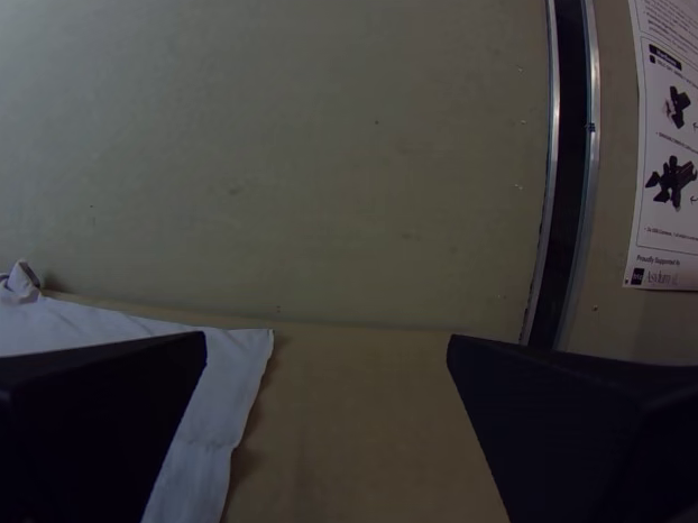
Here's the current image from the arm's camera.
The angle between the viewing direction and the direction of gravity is 78°.
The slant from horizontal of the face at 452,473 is 0°.
